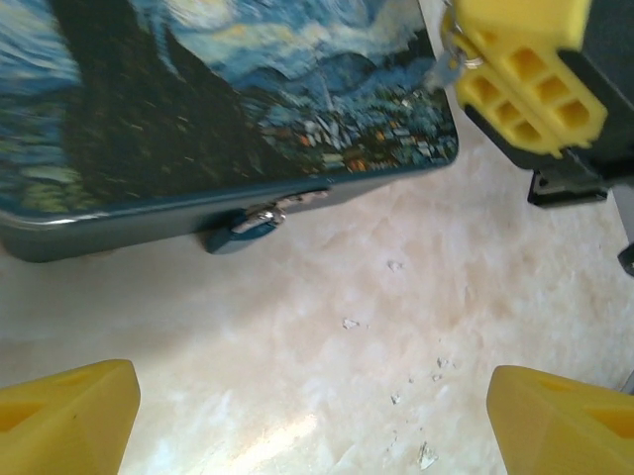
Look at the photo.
The additional distance from the camera to the tiny blue padlock @ (245,225), beyond the spot at pixel (250,146), is 38 millimetres.
From where the picture was taken, the painted tin @ (198,109) is about 104 millimetres away.
A straight line from the painted tin @ (198,109) to the tiny blue padlock @ (245,225) would be 54 millimetres long.
